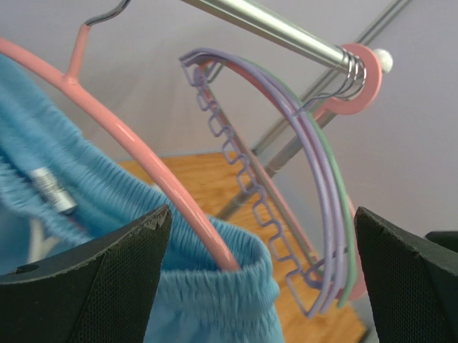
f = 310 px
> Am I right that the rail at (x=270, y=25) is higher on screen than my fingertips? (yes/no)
Yes.
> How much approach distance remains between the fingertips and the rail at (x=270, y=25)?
16.2 cm.
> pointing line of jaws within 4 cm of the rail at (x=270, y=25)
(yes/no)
Yes
